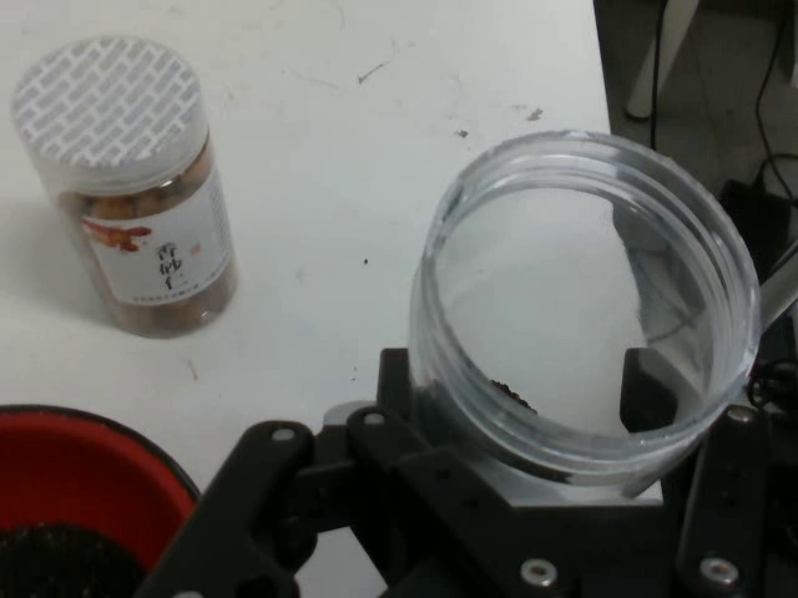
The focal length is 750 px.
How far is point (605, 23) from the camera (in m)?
1.314
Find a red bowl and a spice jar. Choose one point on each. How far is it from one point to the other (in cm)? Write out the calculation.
Red bowl: pixel (76, 467), depth ≈ 26.9 cm
Spice jar: pixel (109, 112), depth ≈ 26.3 cm
Difference across the image ≈ 12.5 cm
Depth difference = 26.9 − 26.3 = 0.6 cm
Straight-line distance = √(difference across the image² + depth difference²) = √(12.5² + 0.6²) = 12.5 cm
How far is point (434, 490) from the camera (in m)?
0.111
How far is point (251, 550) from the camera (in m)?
0.105
